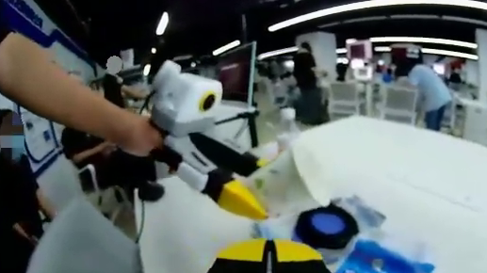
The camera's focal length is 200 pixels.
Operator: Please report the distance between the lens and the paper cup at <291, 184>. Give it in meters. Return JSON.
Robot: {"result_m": 0.168}
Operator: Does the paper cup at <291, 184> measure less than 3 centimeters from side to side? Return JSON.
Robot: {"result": false}
